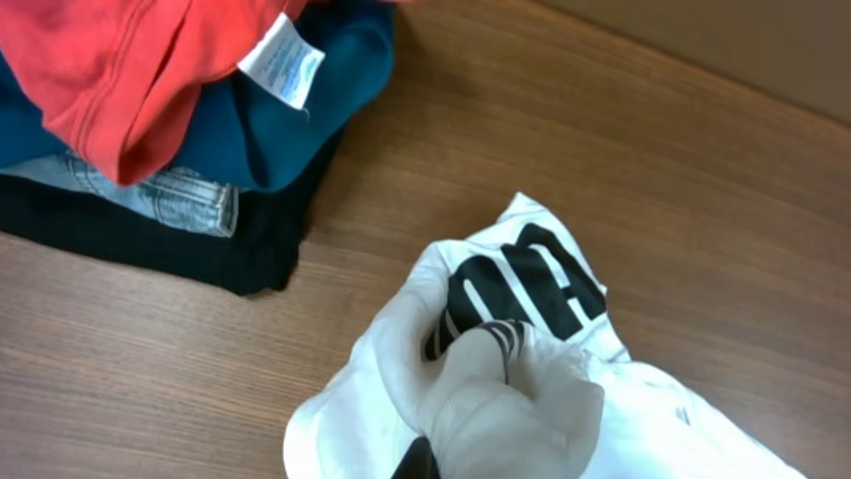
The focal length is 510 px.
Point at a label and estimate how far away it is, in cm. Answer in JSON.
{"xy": [282, 63], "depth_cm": 25.7}
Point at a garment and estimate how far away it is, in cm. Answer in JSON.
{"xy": [70, 220], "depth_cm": 30.5}
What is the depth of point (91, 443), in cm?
31.5
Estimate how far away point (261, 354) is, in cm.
34.3
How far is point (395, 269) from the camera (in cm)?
36.9
